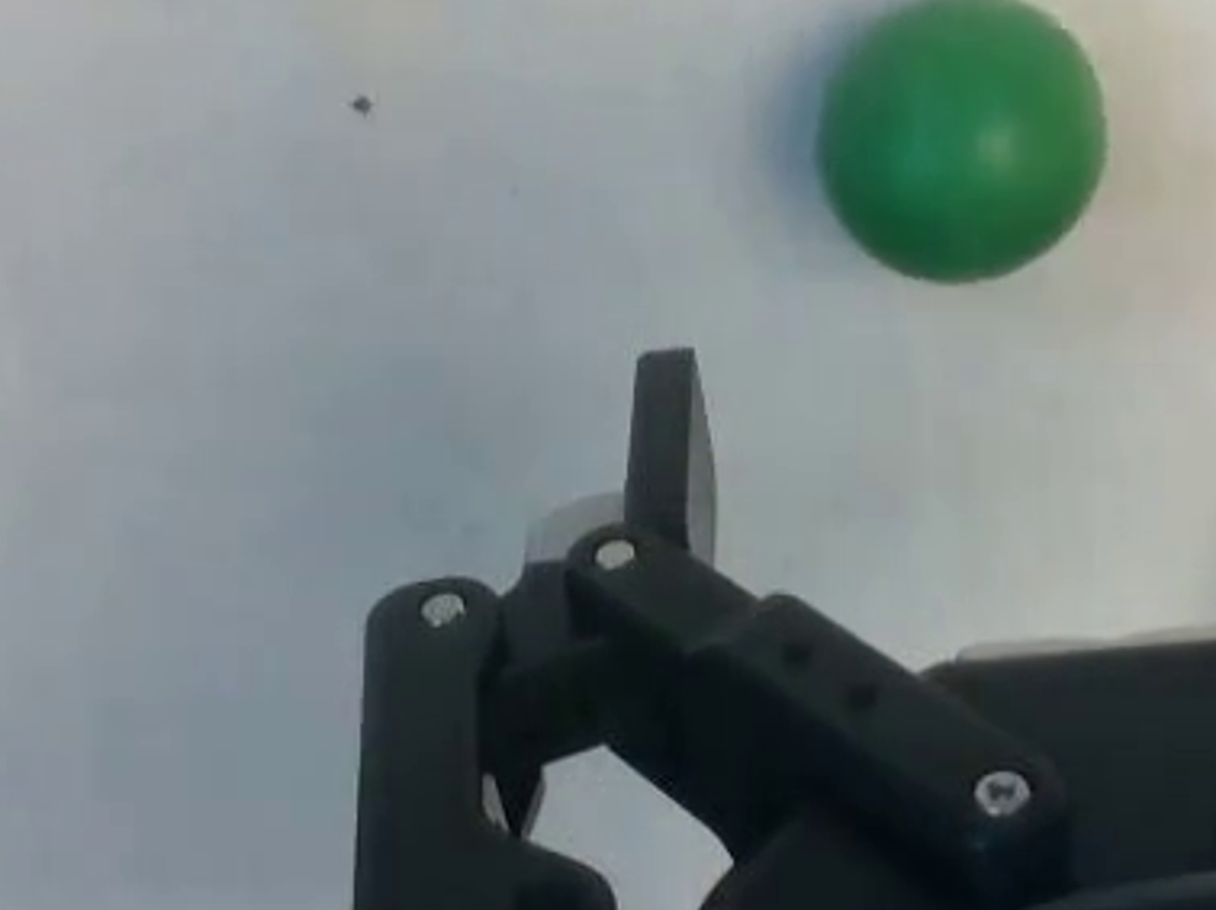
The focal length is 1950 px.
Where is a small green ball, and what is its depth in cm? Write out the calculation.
Location: (966, 110)
Endpoints: (858, 240), (1065, 33)
Size in pixels = sqrt((1065 - 858)^2 + (240 - 33)^2) = 293 px
Actual size ≈ 4.2 cm
Depth = focal length * actual size / size in pixels = 1950 * 4.2 / 293 = 28.0 cm
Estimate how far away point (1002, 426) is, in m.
0.359
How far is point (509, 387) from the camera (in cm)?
35.2
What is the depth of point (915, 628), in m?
0.389
